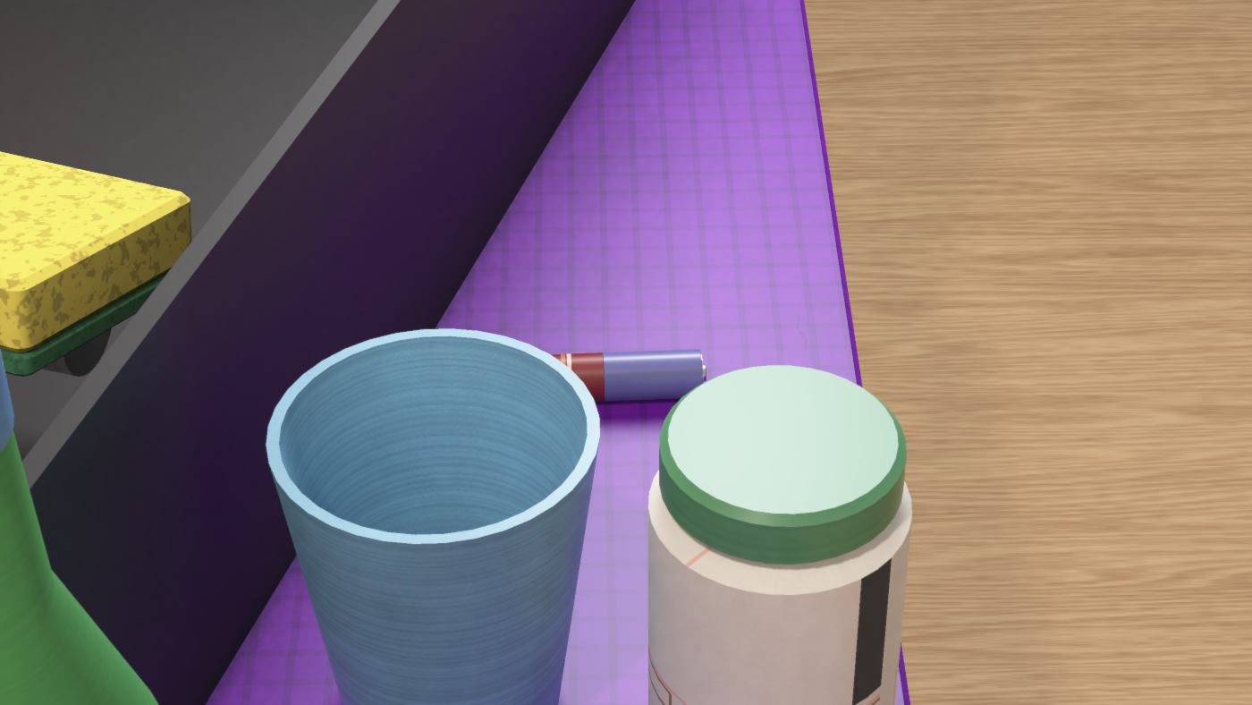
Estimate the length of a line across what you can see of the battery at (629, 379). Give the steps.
Real size ≈ 1.4 cm
Opposite edges: (628, 352), (630, 399)
Size in pixels = √((630 − 628)² + (399 − 352)²) = 47 px
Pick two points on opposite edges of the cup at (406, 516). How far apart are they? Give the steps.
Real size ≈ 7.0 cm
Opposite edges: (285, 516), (587, 516)
Size in pixels = 587 − 285 = 302 px
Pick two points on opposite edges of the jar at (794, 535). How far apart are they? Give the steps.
Real size ≈ 5.9 cm
Opposite edges: (648, 535), (909, 535)
Size in pixels = 909 − 648 = 261 px
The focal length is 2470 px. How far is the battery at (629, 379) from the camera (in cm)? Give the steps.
Depth = focal length × real size ÷ size in pixels = 2470 × 1.4 ÷ 47 = 73.6 cm
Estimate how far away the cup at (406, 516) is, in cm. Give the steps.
Depth = focal length × real size ÷ size in pixels = 2470 × 7.0 ÷ 302 = 57.3 cm
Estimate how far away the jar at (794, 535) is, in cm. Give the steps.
Depth = focal length × real size ÷ size in pixels = 2470 × 5.9 ÷ 261 = 55.8 cm
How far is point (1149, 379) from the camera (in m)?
2.078
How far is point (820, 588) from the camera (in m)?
0.545
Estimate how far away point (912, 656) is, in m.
1.825
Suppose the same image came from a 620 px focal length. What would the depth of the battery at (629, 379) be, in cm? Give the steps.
Depth = focal length × real size ÷ size in pixels = 620 × 1.4 ÷ 47 = 18.5 cm
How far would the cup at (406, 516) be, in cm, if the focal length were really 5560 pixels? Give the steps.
Depth = focal length × real size ÷ size in pixels = 5560 × 7.0 ÷ 302 = 128.9 cm
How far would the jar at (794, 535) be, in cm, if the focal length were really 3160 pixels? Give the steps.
Depth = focal length × real size ÷ size in pixels = 3160 × 5.9 ÷ 261 = 71.4 cm
